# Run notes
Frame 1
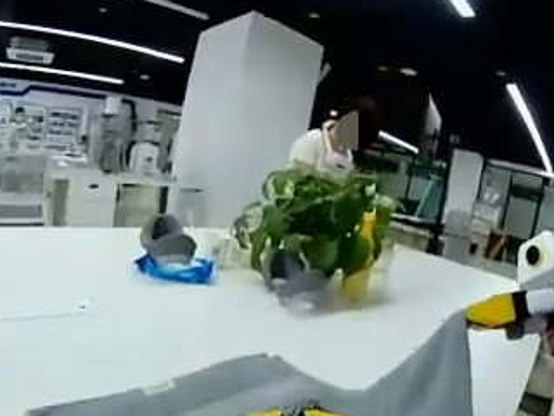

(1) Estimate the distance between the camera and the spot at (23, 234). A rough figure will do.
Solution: 84 centimetres
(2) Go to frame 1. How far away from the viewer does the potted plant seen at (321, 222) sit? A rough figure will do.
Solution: 80 centimetres
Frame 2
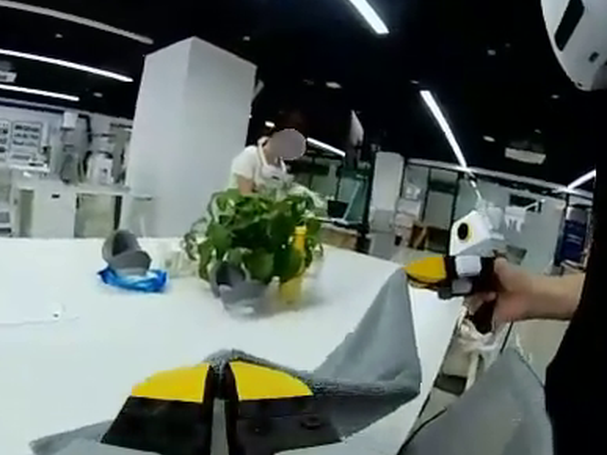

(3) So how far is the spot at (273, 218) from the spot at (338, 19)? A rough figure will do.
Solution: 281 centimetres
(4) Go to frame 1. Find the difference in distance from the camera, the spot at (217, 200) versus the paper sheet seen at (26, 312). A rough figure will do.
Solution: 295 centimetres
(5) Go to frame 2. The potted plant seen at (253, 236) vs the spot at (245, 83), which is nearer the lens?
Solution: the potted plant seen at (253, 236)
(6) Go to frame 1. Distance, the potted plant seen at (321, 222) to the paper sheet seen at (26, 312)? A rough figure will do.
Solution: 61 centimetres
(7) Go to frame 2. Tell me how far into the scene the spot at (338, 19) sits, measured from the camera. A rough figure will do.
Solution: 278 centimetres
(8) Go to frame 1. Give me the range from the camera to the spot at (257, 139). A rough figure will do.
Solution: 358 centimetres
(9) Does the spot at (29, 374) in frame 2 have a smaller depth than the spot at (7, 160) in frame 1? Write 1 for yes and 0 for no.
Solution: 1
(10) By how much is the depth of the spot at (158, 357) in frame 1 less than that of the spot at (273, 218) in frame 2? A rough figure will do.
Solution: 38 centimetres
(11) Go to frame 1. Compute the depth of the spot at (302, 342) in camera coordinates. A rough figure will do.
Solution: 58 centimetres
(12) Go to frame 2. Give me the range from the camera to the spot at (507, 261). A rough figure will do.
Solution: 37 centimetres
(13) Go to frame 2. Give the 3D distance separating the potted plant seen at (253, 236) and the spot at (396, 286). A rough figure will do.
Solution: 57 centimetres
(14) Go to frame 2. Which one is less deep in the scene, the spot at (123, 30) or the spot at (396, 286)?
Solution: the spot at (396, 286)
